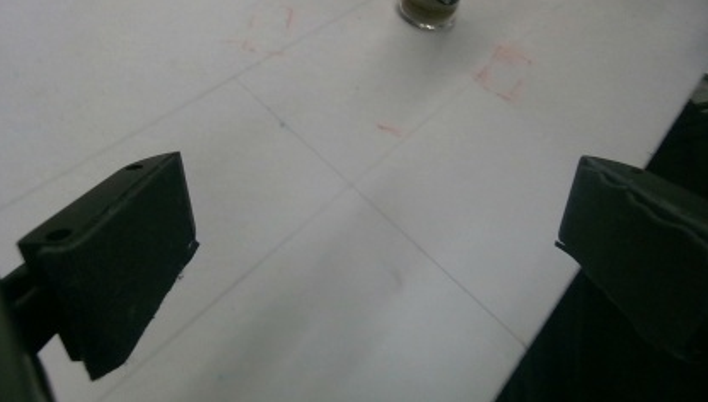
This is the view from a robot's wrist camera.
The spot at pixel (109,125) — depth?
Close to 18.0cm.
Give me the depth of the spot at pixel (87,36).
It's 20.3cm away.
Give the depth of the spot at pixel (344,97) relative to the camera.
I'd estimate 20.9cm.
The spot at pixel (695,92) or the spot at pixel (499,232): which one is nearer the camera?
The spot at pixel (499,232) is closest.
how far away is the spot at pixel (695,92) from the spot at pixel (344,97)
Around 24.9cm, point to point.
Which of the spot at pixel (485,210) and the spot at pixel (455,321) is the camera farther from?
The spot at pixel (485,210) is the farther one.
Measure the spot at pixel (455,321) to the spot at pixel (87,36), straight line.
Around 24.3cm, point to point.
